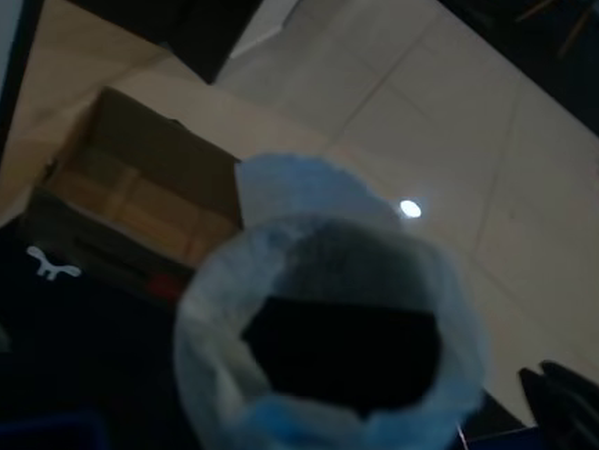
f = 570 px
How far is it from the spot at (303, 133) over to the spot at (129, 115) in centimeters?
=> about 73.3 centimetres
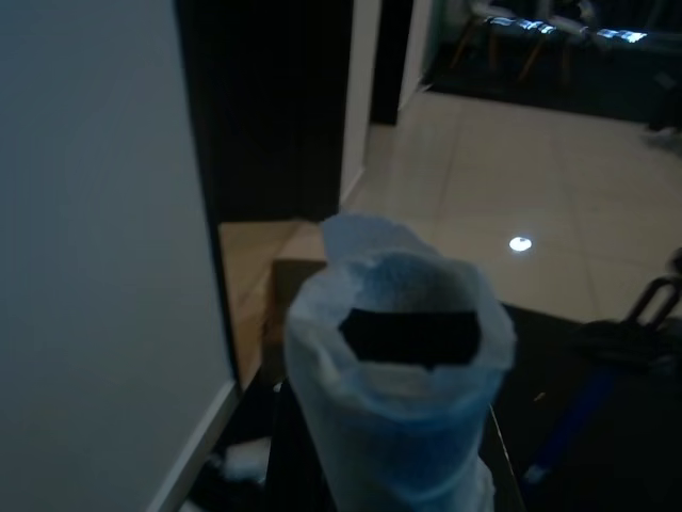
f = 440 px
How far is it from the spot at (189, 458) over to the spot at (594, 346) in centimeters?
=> about 77.4 centimetres
